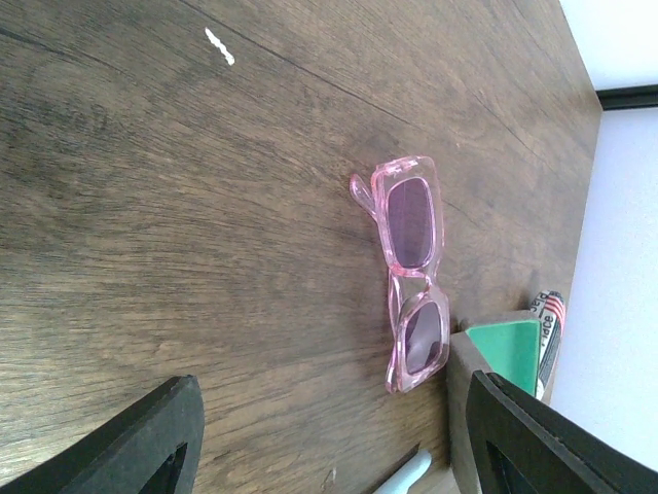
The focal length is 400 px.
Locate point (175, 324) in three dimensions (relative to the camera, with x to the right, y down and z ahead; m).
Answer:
(-0.059, 0.028, 0.150)

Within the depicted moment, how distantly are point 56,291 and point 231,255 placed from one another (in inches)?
2.46

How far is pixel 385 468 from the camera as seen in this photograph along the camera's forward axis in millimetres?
287

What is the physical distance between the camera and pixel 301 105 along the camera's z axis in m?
0.182

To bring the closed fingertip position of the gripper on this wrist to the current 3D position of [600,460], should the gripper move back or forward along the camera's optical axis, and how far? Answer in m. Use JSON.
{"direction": "back", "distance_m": 0.040}

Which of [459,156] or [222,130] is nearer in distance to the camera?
[222,130]

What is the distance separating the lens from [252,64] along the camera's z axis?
0.524 feet

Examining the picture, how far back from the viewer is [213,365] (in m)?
0.166

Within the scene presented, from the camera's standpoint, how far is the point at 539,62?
419 mm

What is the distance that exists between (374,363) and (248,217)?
0.454 feet

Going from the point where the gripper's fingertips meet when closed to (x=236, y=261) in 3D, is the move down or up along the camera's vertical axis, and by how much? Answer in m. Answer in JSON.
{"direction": "up", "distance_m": 0.030}

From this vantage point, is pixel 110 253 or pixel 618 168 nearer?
pixel 110 253

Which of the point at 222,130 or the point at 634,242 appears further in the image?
the point at 634,242

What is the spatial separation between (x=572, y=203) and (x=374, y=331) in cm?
51.8

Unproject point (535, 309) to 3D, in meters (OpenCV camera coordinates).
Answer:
(0.242, 0.070, 0.480)

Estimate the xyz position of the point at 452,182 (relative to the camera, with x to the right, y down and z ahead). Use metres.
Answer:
(0.091, -0.051, 0.305)

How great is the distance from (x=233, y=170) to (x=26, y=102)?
69 mm

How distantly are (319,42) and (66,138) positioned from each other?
117mm

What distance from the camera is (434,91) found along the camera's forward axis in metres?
0.267

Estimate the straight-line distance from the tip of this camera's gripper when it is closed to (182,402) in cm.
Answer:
3.4

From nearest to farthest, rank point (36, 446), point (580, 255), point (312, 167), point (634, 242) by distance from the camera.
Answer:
point (36, 446) → point (312, 167) → point (634, 242) → point (580, 255)

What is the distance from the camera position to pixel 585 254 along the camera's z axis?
2.383 ft

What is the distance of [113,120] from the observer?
0.410ft

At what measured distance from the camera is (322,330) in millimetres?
214

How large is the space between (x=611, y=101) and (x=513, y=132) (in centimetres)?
48.1

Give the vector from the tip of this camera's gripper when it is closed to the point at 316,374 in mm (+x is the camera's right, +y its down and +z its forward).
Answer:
(-10, 31, 120)

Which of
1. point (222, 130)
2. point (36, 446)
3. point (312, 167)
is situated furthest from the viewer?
point (312, 167)
